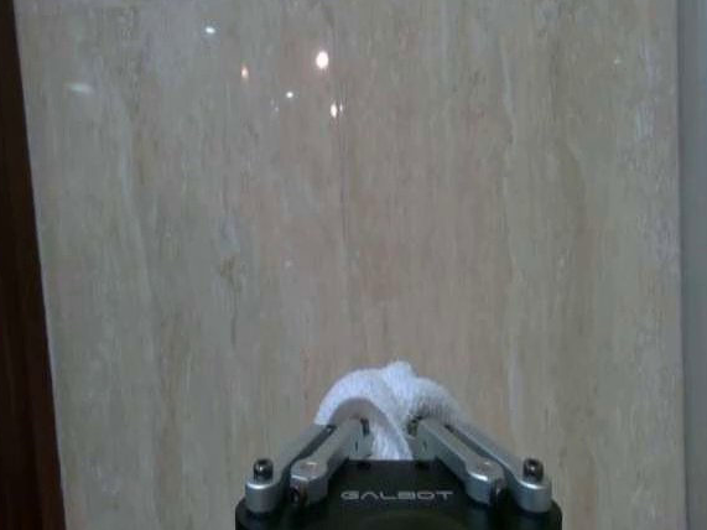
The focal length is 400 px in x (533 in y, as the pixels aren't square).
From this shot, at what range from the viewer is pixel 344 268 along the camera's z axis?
311 mm

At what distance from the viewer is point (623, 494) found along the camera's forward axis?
0.993ft

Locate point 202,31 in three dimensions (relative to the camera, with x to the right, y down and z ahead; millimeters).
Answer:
(-117, -135, 317)

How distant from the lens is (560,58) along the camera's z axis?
0.990 ft

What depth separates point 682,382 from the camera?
299 millimetres

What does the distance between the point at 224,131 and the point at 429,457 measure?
247mm

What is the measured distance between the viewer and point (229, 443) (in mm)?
317

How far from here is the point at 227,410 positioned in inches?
12.48

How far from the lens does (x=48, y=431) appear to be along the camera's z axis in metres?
0.317

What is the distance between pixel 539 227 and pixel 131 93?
1.070 feet

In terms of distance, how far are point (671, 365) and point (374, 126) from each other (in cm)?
26.8

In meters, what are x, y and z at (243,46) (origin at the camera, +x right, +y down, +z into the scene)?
(-0.085, -0.126, 0.315)

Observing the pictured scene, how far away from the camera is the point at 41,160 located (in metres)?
0.324

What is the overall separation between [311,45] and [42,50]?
0.212 meters

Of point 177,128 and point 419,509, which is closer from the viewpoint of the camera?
point 419,509

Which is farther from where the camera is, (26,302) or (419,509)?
(26,302)

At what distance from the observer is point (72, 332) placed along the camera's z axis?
1.060ft

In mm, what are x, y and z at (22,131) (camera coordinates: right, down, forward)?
(-255, -77, 316)

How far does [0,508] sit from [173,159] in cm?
23.9

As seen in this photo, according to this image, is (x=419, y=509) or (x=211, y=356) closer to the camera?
(x=419, y=509)

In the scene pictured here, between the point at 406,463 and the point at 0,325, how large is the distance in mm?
329
